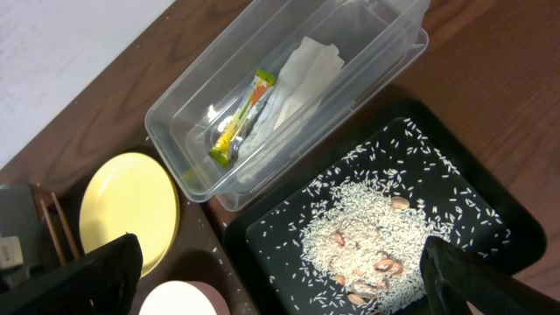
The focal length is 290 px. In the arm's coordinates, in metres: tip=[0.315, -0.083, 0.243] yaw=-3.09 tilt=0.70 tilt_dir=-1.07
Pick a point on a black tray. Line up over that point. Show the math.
Black tray: pixel (521, 252)
Where the gripper would land: (354, 226)
Gap right in the picture ≈ 0.153 m
Gap up in the picture ≈ -0.021 m
Picture right, in the arm's axes = (cos(yaw), sin(yaw)) = (cos(-3.09), sin(-3.09)) = (-0.999, -0.052)
Picture up, in the arm's axes = (-sin(yaw), cos(yaw)) = (0.052, -0.999)
Move = gap right · picture right + gap up · picture up = 0.153 · (-0.999, -0.052) + (-0.021) · (0.052, -0.999) = (-0.154, 0.013) m
Target = tip + move = (0.315, -0.083) + (-0.154, 0.013) = (0.161, -0.070) m
Distance to move = √((-0.154)² + 0.013²) = 0.155 m
Lined up to begin with (within 0.02 m)? 0.155 ≥ 0.02, so no
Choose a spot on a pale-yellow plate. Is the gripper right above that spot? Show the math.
Pale-yellow plate: pixel (131, 200)
Where the gripper would land: (354, 226)
Gap right in the picture ≈ -0.332 m
Gap up in the picture ≈ 0.031 m
Picture right, in the arm's axes = (cos(yaw), sin(yaw)) = (cos(-3.09), sin(-3.09)) = (-0.999, -0.052)
Picture up, in the arm's axes = (-sin(yaw), cos(yaw)) = (0.052, -0.999)
Move = gap right · picture right + gap up · picture up = -0.332 · (-0.999, -0.052) + 0.031 · (0.052, -0.999) = (0.333, -0.014) m
Target = tip + move = (0.315, -0.083) + (0.333, -0.014) = (0.648, -0.097) m
Distance to move = √(0.333² + (-0.014)²) = 0.333 m
Lined up (within 0.02 m)? 0.333 ≥ 0.02, so no
